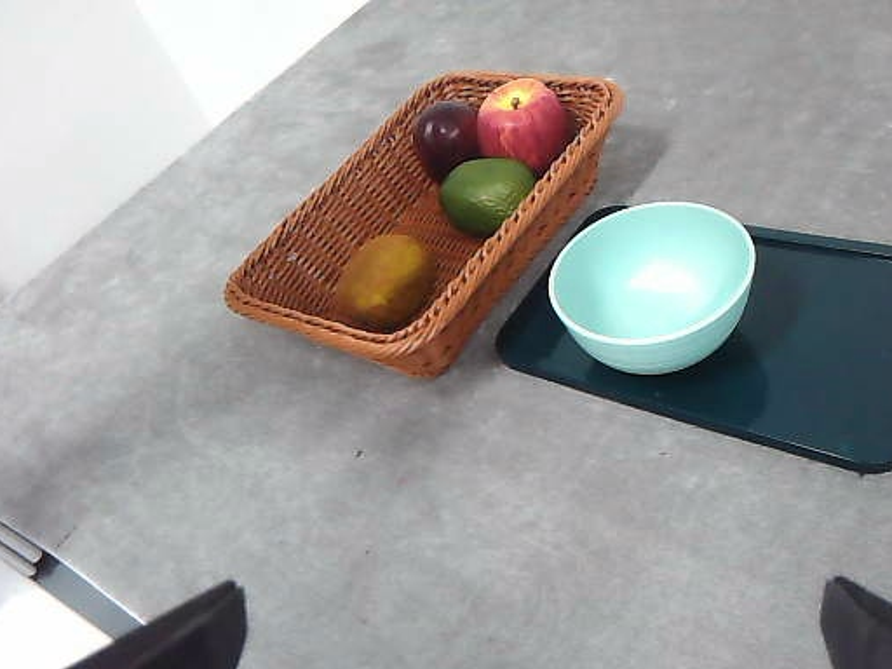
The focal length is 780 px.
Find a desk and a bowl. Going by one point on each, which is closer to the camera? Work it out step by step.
Desk: at (537, 575), depth ≈ 41.5 cm
Bowl: at (654, 283), depth ≈ 50.8 cm
Compare the depths: 41.5 < 50.8
Closer: desk
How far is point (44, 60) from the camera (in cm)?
128.2
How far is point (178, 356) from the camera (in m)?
0.626
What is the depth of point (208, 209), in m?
0.761
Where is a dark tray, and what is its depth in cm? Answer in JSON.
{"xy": [868, 349], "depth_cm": 44.6}
